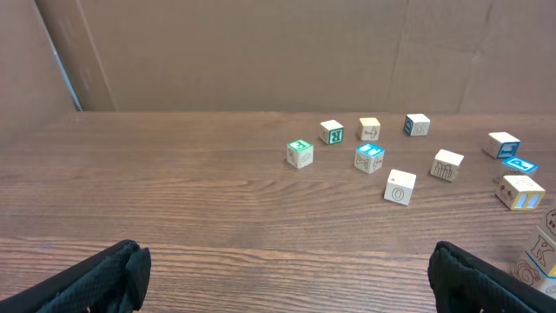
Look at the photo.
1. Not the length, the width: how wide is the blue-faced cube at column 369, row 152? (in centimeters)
3.9
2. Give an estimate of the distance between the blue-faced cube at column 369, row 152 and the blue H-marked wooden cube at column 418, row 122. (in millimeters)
144
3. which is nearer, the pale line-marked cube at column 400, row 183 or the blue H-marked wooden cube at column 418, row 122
pale line-marked cube
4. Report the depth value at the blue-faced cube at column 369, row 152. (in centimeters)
40.3
